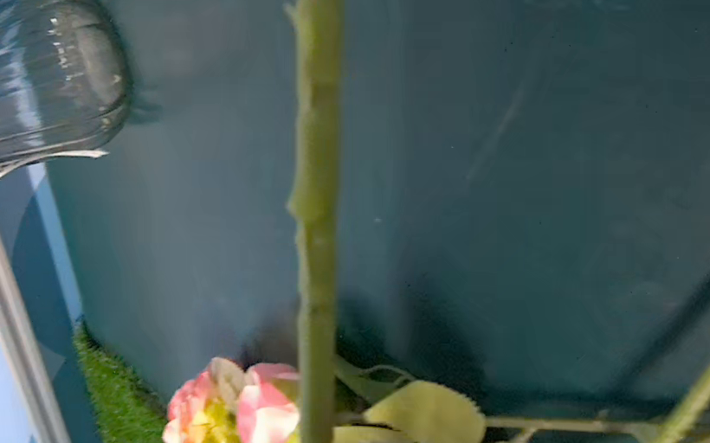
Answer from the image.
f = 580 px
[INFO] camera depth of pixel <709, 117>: 15.7 centimeters
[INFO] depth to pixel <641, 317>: 19.4 centimeters
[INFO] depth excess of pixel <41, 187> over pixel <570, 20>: 40.1 centimeters
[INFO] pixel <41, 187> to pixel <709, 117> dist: 58.5 centimeters
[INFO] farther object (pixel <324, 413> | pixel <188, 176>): Pixel <188, 176>
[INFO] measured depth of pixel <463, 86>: 20.0 centimeters
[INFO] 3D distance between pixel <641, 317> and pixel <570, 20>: 9.0 centimeters
